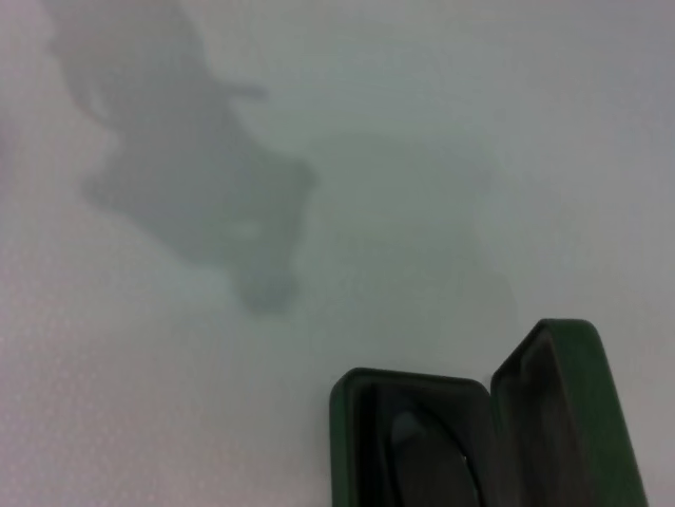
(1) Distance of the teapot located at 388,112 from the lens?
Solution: I don't see the teapot anywhere in the frame.
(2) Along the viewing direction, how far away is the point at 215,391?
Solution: 18.9 centimeters
